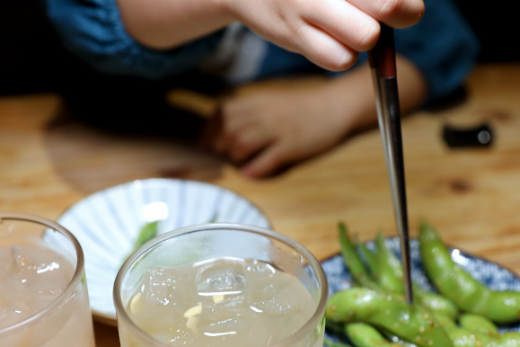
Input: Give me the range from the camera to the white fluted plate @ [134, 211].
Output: Roughly 448 mm.
